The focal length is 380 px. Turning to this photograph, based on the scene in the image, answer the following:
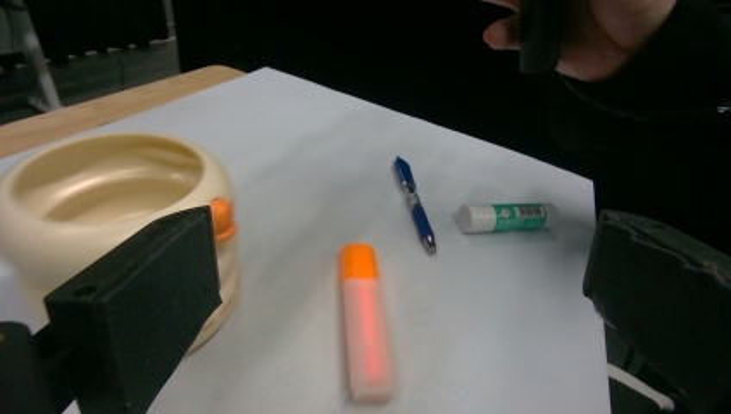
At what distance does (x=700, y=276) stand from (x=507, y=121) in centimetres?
108.2

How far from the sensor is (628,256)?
2.93 inches

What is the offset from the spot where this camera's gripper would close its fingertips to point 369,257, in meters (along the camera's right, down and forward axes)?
(-0.006, 0.029, 0.162)

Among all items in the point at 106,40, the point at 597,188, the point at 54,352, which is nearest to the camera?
the point at 54,352

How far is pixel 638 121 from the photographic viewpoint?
9.63 inches

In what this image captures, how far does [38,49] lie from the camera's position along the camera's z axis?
136.0 centimetres

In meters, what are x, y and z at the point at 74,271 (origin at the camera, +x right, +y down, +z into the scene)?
(-0.115, 0.025, 0.148)

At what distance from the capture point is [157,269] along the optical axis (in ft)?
0.221

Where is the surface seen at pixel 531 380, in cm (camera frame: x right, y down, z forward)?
(10.6, 11.0, 23.8)

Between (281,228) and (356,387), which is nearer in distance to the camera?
(356,387)

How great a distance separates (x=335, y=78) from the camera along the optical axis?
128.4cm

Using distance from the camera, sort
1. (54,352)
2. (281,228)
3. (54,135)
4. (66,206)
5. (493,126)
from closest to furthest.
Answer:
(54,352) → (66,206) → (281,228) → (54,135) → (493,126)

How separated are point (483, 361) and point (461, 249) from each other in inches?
4.17

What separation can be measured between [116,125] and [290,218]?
0.763 feet

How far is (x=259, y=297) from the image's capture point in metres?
0.254

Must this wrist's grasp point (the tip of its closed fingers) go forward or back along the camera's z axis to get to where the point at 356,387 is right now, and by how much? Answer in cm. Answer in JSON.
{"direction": "forward", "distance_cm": 9.3}

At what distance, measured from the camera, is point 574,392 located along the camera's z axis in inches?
9.31

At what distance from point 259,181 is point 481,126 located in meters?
0.889

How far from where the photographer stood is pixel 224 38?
1.393 m

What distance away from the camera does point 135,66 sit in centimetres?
205.4

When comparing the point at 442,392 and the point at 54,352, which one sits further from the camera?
the point at 442,392

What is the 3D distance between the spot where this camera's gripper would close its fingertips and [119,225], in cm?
11.5

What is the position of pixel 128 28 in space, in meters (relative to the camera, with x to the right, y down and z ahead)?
(-1.359, -1.028, 2.129)

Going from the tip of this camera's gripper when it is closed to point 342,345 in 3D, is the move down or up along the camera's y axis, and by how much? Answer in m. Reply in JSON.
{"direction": "down", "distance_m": 0.080}

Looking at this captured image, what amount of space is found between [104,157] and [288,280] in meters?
0.136

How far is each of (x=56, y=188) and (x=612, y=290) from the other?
24.3cm
